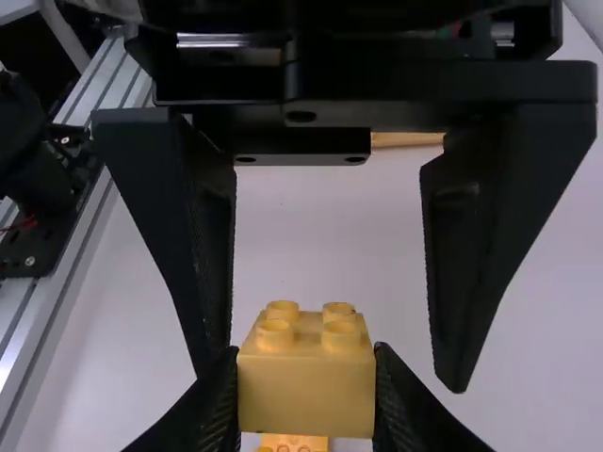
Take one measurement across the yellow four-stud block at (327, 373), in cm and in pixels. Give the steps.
True size ≈ 3.1 cm
Edges: (237, 370), (376, 375)
Size in the image = √((376 - 237)² + (375 - 370)²) = 139 px
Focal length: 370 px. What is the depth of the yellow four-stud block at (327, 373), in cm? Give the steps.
Distance = focal length · true size / size in the image = 370 · 3.1 / 139 = 8.3 cm
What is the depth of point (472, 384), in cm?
30.1
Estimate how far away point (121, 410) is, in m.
0.327
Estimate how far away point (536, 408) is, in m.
0.286
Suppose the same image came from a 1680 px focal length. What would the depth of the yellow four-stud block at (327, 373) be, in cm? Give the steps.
Distance = focal length · true size / size in the image = 1680 · 3.1 / 139 = 37.5 cm
